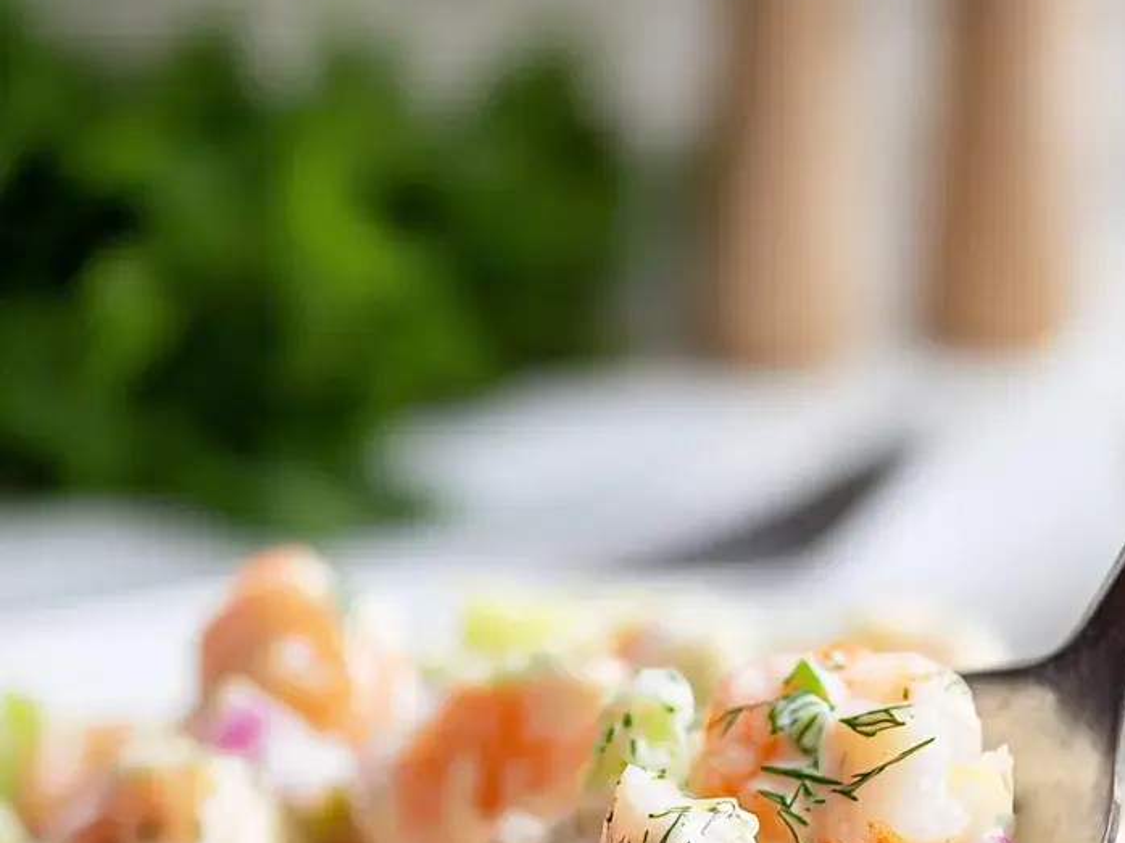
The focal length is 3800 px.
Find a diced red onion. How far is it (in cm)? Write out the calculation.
Pixel: (274, 742)
Opposite edges: (210, 703), (347, 784)
Apparent size = √((347 - 210)² + (784 - 703)²) = 159 px
Physical size ≈ 2.0 cm
Depth = focal length · physical size / apparent size = 3800 · 2.0 / 159 = 47.8 cm
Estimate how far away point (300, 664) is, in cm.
48.9
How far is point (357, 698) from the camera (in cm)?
49.0
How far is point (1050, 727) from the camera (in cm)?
42.1
